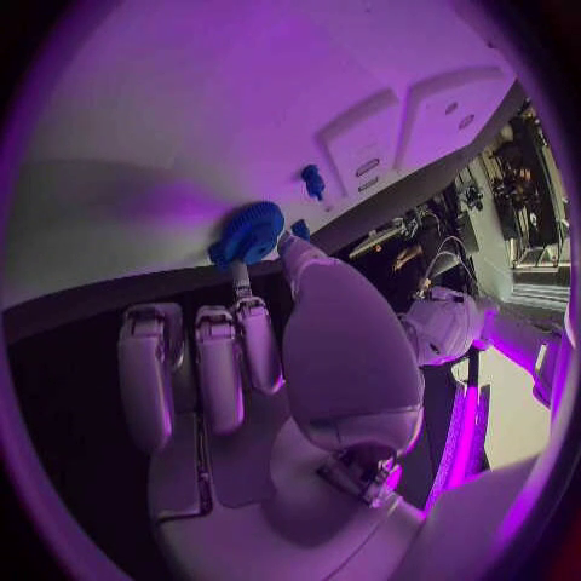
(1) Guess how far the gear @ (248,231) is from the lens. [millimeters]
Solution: That's 125 millimeters.
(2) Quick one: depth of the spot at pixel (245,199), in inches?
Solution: I'd say 4.4 inches.
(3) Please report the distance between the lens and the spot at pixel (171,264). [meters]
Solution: The depth is 0.137 meters.
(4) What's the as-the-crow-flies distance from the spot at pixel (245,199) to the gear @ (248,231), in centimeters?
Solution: ~2.2 centimeters
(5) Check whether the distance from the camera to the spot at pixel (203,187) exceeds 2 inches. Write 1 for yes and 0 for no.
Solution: 1
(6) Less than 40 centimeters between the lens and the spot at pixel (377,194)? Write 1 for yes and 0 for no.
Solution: 1
